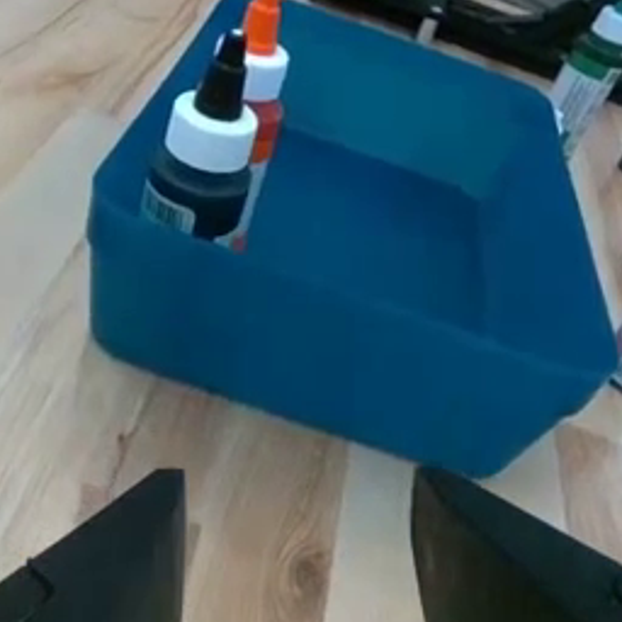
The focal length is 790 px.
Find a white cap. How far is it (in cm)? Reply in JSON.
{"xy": [210, 142], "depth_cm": 24.1}
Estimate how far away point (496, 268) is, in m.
0.398
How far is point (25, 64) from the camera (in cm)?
44.6
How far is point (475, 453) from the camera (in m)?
0.290
